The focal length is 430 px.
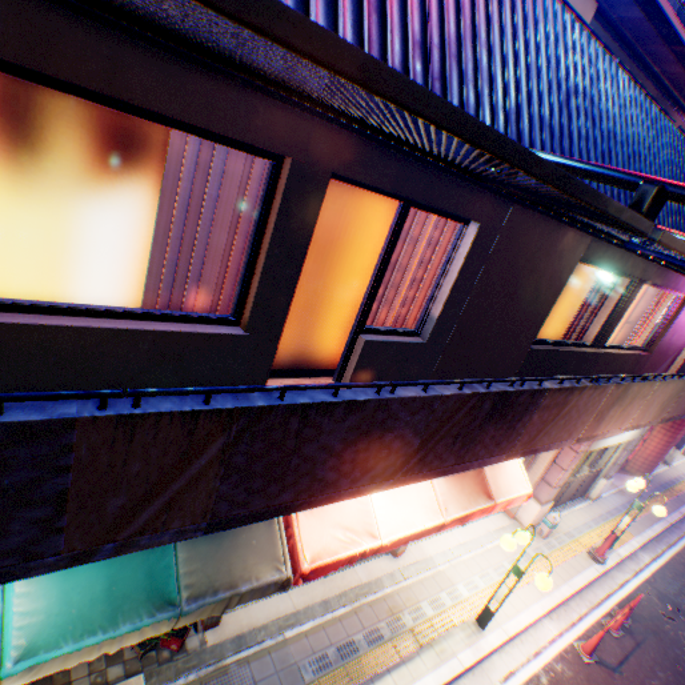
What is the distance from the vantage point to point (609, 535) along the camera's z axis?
10880mm

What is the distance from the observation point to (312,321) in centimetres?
508

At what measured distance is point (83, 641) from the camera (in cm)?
370

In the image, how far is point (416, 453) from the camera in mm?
4311

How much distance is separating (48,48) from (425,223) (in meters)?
3.72

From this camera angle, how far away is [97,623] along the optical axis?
3857mm

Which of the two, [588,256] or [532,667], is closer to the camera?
[588,256]

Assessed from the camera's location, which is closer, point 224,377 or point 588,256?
point 224,377

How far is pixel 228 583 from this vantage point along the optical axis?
14.9ft

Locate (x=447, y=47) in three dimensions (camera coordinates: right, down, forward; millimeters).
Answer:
(659, -1848, 2643)

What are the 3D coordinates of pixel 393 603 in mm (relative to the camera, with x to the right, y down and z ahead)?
(986, 4942, 8070)

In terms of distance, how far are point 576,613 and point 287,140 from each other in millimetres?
11411

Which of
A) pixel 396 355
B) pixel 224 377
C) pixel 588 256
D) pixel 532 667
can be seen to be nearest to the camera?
pixel 224 377

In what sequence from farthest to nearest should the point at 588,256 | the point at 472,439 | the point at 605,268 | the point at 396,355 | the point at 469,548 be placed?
the point at 469,548, the point at 605,268, the point at 588,256, the point at 396,355, the point at 472,439

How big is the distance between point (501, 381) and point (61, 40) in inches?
176

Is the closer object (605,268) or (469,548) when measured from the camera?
(605,268)

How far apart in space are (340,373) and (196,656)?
475 cm

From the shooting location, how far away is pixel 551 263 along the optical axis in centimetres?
623

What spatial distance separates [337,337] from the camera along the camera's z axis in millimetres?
5423

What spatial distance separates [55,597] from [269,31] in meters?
4.71

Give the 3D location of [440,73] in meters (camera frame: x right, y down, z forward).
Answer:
(0.61, -1.66, 2.62)

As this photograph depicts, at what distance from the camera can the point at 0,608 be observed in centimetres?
355

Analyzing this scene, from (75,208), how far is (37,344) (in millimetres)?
1066
